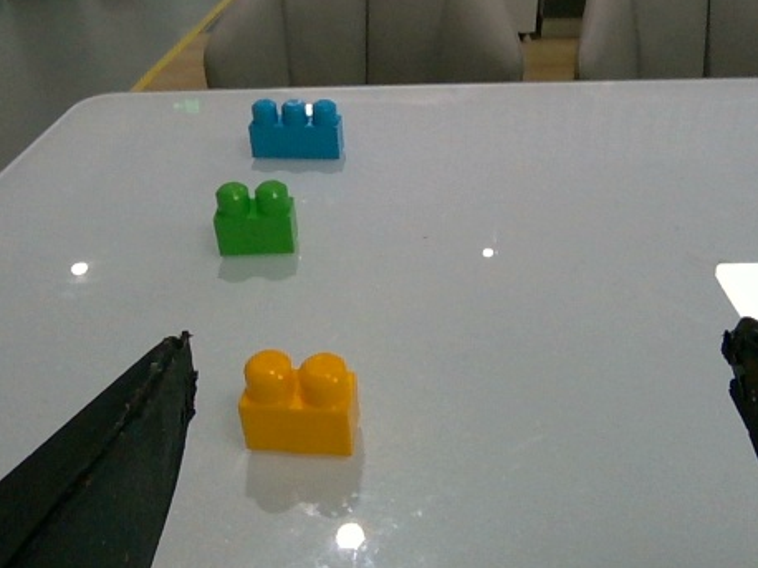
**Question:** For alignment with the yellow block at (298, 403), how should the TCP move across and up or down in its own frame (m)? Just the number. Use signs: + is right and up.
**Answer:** [-0.056, -0.220]

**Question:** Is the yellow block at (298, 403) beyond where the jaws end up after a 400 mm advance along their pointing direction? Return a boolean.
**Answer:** False

